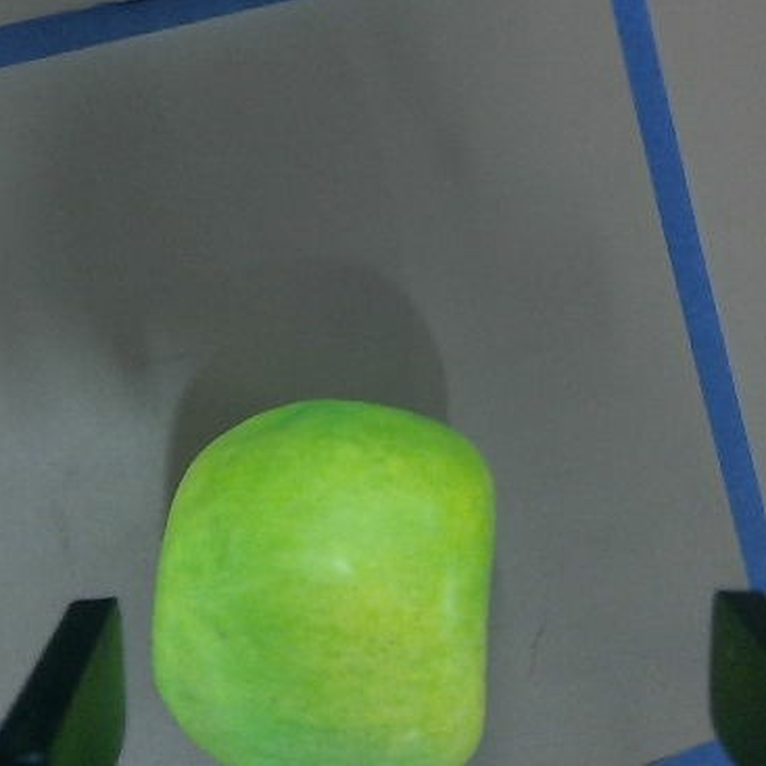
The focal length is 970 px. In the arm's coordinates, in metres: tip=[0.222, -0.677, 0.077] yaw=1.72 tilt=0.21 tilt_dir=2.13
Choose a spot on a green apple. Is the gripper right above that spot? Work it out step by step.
Green apple: pixel (326, 558)
Going straight down, the gripper lands at: (387, 583)
Error right in the picture ≈ -0.010 m
Error up in the picture ≈ 0.005 m
Picture right, in the arm's axes = (cos(yaw), sin(yaw)) = (cos(1.72), sin(1.72)) = (-0.149, 0.989)
Picture up, in the arm's axes = (-sin(yaw), cos(yaw)) = (-0.989, -0.149)
Move = error right × picture right + error up × picture up = -0.010 × (-0.149, 0.989) + 0.005 × (-0.989, -0.149) = (-0.003, -0.011) m
Target = tip + move = (0.222, -0.677) + (-0.003, -0.011) = (0.219, -0.688) m
Distance to move = √((-0.003)² + (-0.011)²) = 0.011 m
Lined up (within 0.02 m)? 0.011 < 0.02, so yes
